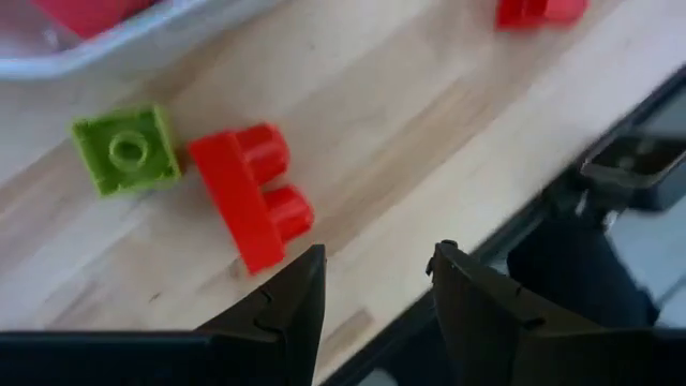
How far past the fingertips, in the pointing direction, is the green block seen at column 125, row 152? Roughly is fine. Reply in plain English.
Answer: The forward distance from the fingertips along the gripper's pointing direction to the green block seen at column 125, row 152 is 4 cm.
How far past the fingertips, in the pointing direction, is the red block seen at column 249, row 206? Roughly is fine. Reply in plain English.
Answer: The forward distance from the fingertips along the gripper's pointing direction to the red block seen at column 249, row 206 is 4 cm.
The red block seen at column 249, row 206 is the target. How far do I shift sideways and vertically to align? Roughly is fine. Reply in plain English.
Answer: Before approaching the red block seen at column 249, row 206, the arm must first move 5 cm to the left and 0 cm up.
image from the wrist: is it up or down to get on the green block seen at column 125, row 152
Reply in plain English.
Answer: In the wrist camera frame, the gripper points at the green block seen at column 125, row 152 by going up.
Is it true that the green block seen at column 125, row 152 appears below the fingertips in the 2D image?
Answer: No.
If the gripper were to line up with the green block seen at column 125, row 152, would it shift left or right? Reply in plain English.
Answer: The lateral correction needed for the green block seen at column 125, row 152 is to the left.
